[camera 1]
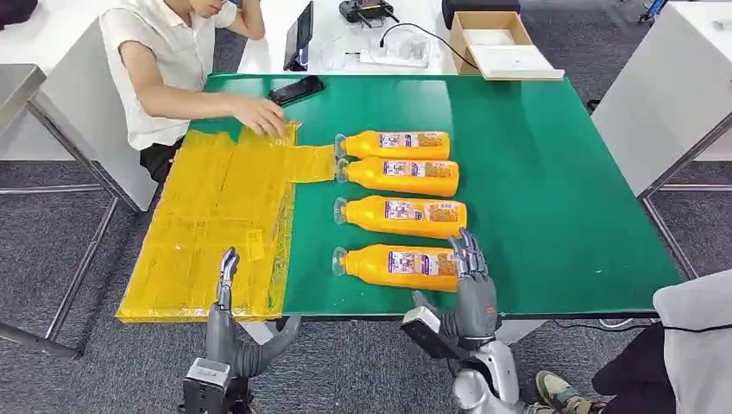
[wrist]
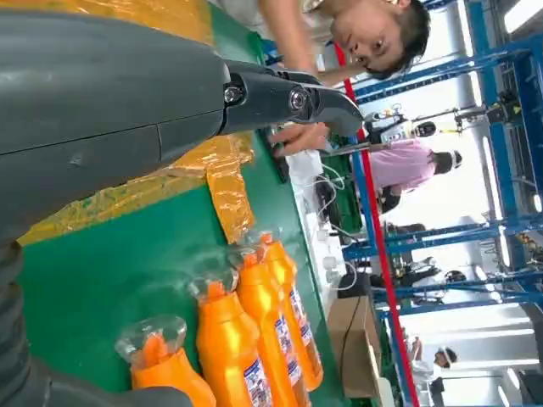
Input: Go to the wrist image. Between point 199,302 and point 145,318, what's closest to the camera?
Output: point 145,318
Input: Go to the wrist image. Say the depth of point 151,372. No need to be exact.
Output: about 12 in
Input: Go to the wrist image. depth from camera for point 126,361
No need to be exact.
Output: about 13 in
